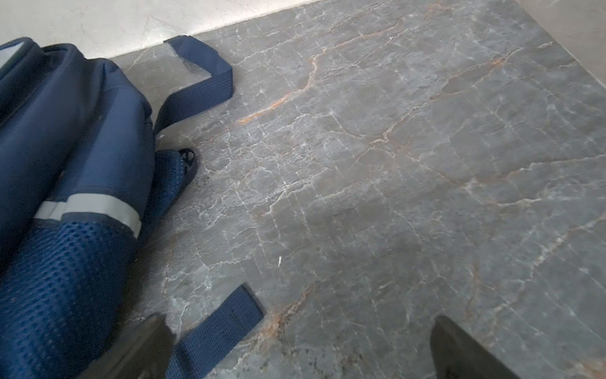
### Please report the distance between the lens and the surface at column 27, row 116. In centimeters, please.
15.7

### How far off is the surface at column 77, row 84 from whoever took this picture (centimeters)?
18.5

### Which is farther out, the surface at column 457, row 137 or the surface at column 488, row 240?
surface at column 457, row 137

### depth of the surface at column 317, row 223
In centimeters, please.
19.4

### distance from camera to the surface at column 133, row 325 (centimeters)?
18.5

### How far from the camera would you say the surface at column 200, row 313 is (centimeters)?
18.0

